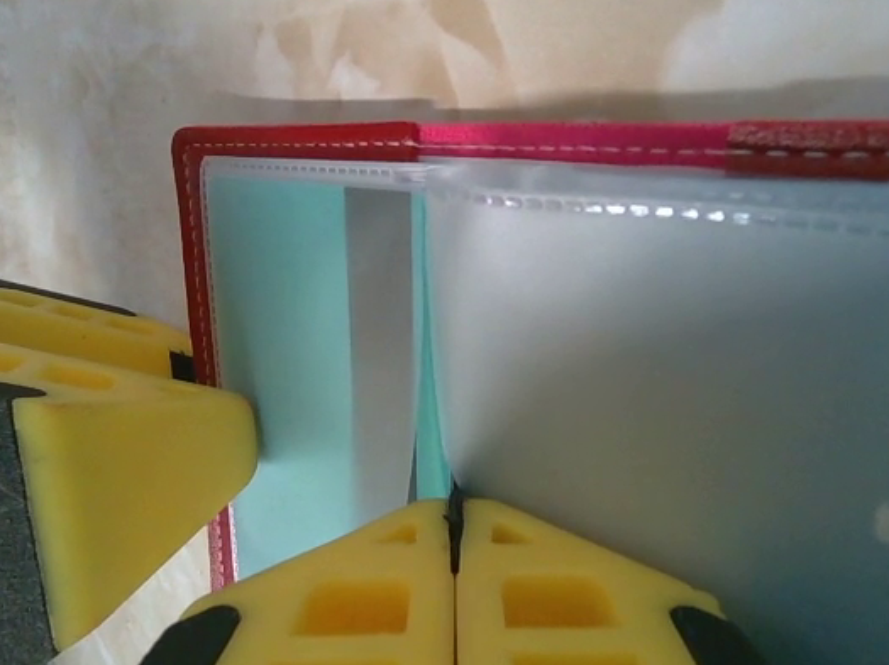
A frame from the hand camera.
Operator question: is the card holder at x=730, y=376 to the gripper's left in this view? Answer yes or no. No.
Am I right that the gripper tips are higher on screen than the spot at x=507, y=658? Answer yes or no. Yes.
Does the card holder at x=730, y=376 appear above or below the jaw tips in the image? Above.
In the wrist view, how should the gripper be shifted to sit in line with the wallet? Right: 2.4 centimeters / up: 3.8 centimeters.
